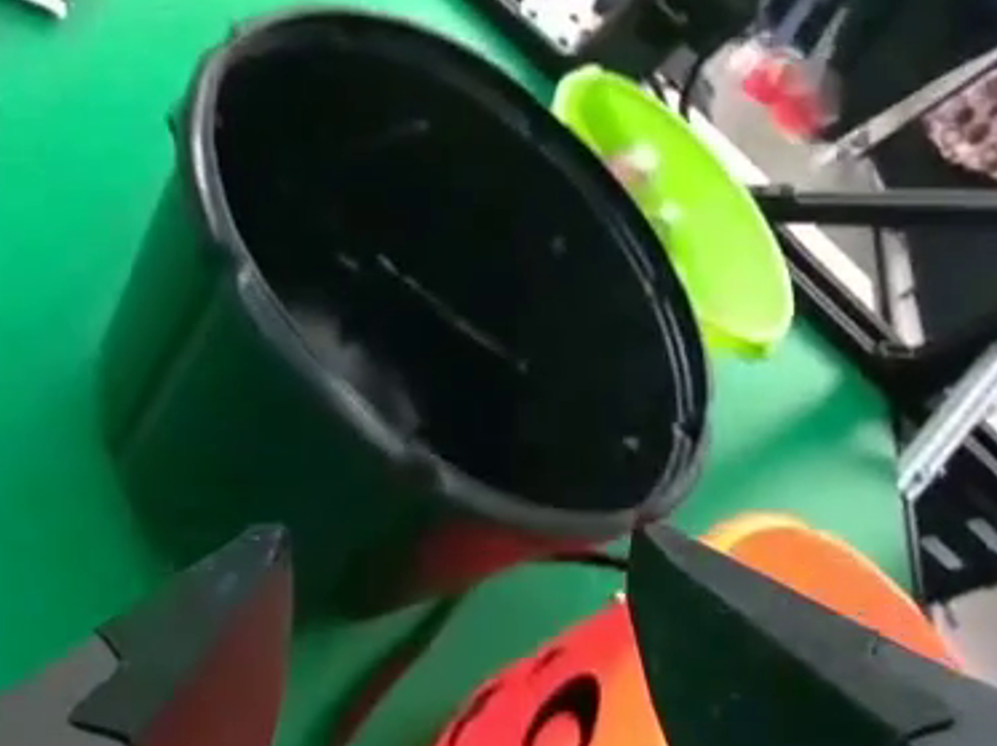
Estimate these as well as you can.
Operator: Say someone nudges the green bucket seen at 698,207 straight toward the middle of the picture. Would it slide left or right?
Robot: left
Operator: To shove the green bucket seen at 698,207 toward the middle of the image, which side of it do you press on, left or right?
Robot: right
